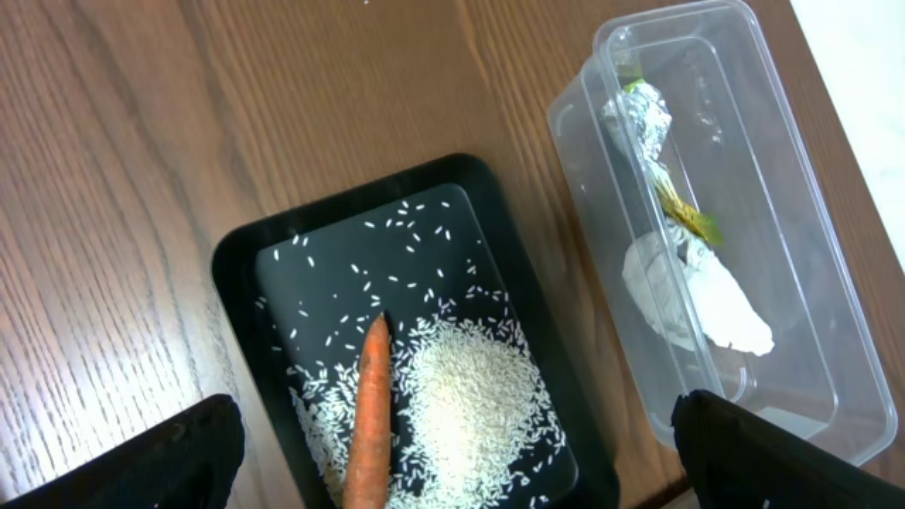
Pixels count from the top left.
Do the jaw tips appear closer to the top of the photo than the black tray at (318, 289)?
No.
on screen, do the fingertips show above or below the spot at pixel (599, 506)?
The fingertips appear above the spot at pixel (599, 506) in the picture.
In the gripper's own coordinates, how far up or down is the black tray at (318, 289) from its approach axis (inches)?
It's 3.3 inches down.
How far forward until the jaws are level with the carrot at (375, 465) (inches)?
5.0 inches.
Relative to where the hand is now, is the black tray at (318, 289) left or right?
Left for the black tray at (318, 289).
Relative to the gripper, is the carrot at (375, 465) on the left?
yes
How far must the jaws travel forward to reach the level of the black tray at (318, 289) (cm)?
The black tray at (318, 289) is 19.6 centimeters ahead.
